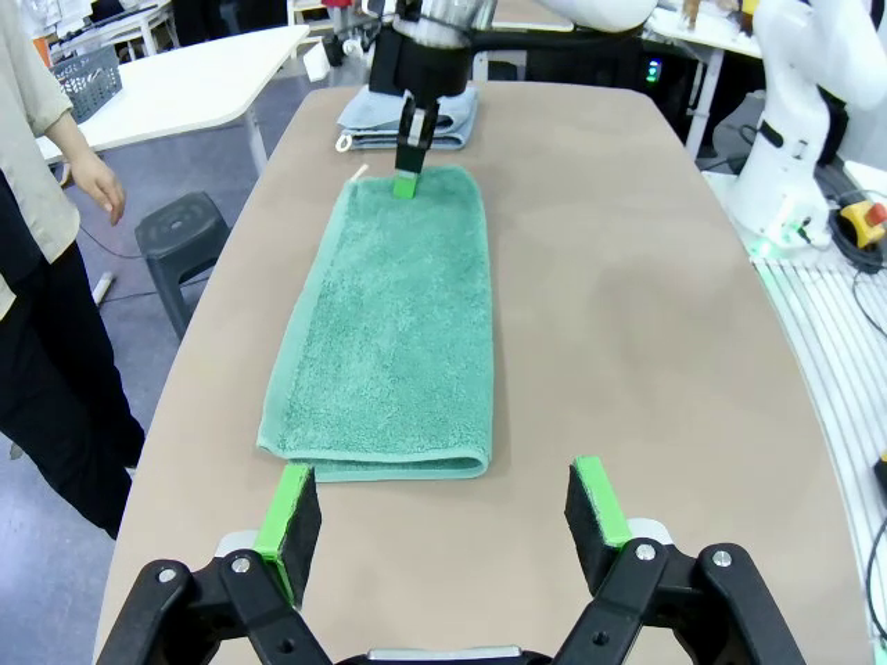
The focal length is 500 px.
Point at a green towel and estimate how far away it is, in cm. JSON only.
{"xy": [380, 395], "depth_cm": 39.6}
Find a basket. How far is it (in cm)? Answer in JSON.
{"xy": [88, 76], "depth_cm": 89.0}
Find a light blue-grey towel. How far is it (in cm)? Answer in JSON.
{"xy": [370, 117], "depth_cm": 65.8}
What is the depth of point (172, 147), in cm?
251.9
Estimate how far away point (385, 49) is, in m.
0.396
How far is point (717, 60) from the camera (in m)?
1.479
